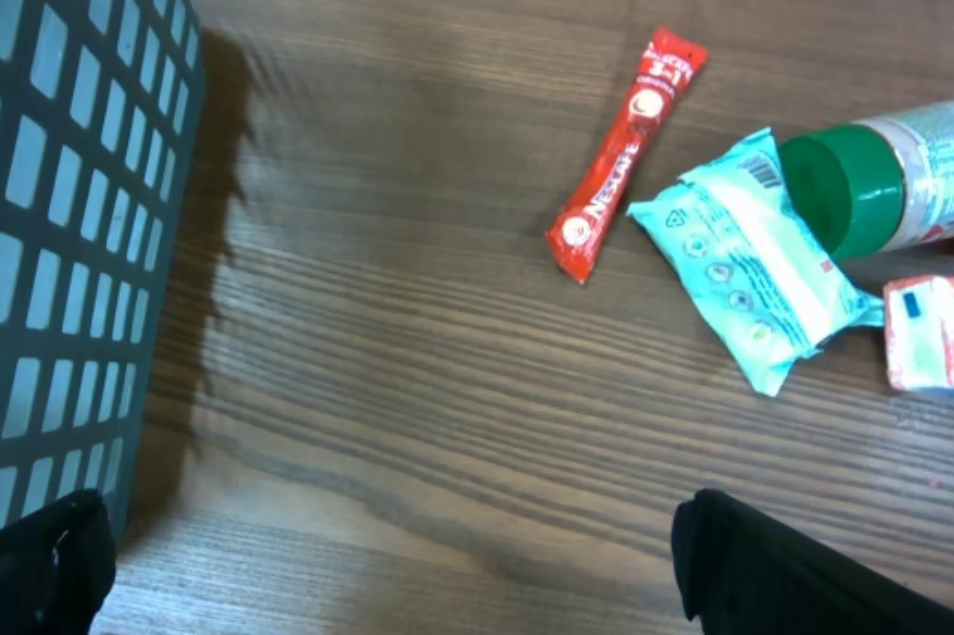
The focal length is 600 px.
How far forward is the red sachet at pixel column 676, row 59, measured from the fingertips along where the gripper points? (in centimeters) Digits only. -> 29.3
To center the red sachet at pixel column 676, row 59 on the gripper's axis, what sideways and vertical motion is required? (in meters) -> 0.156 right / 0.053 up
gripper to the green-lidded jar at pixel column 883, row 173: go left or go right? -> right
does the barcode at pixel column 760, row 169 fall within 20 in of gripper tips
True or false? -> true
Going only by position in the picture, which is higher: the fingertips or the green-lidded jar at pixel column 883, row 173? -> the green-lidded jar at pixel column 883, row 173
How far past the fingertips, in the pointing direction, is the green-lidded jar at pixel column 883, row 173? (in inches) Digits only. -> 7.7
